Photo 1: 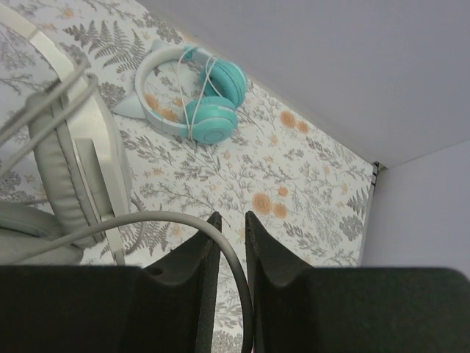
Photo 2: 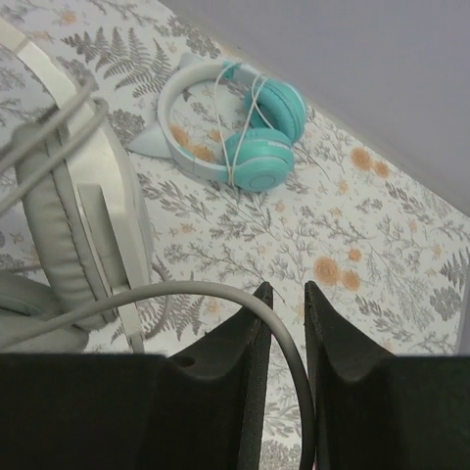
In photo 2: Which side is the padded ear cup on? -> left
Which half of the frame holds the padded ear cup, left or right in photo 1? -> left
